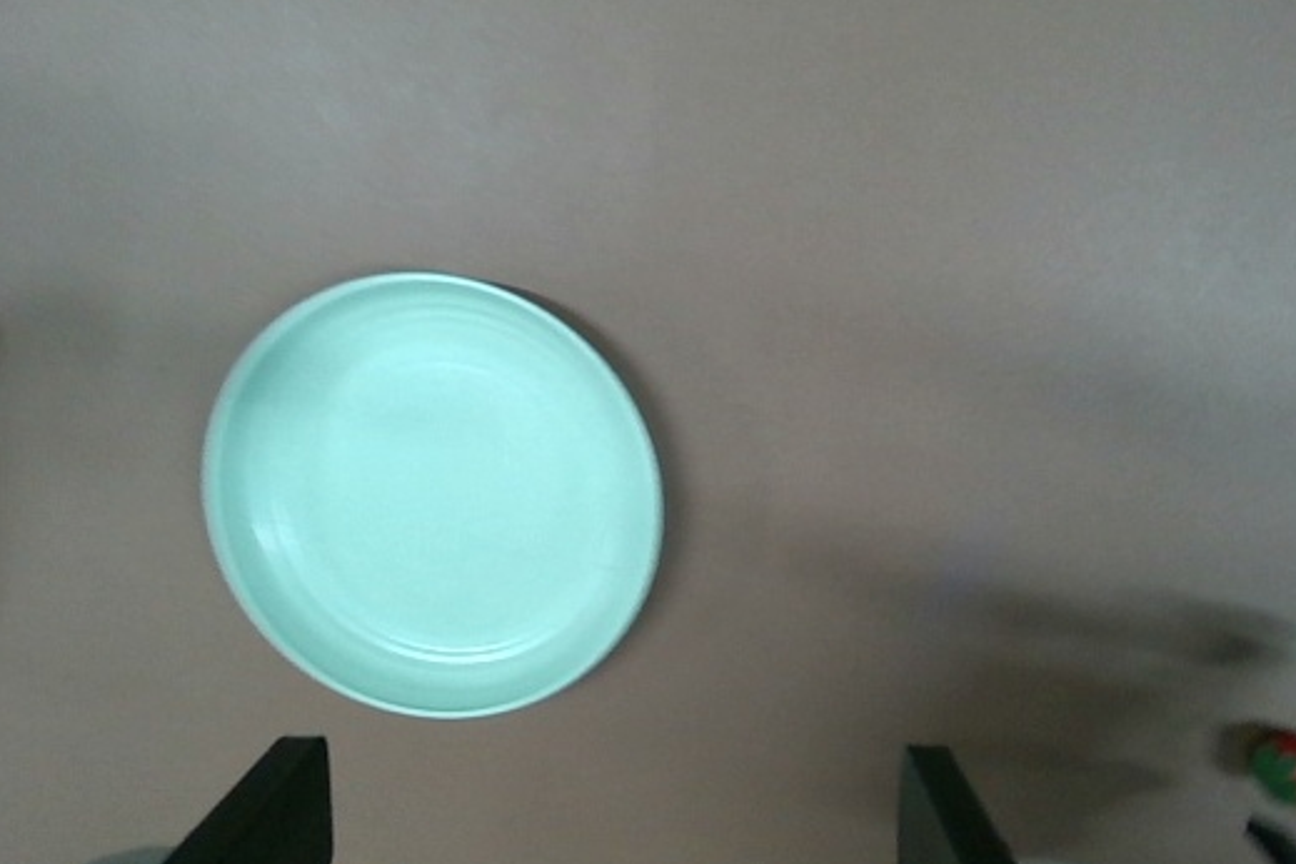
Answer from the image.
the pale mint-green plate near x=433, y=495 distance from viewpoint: 437 millimetres
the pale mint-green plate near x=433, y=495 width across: 199 millimetres
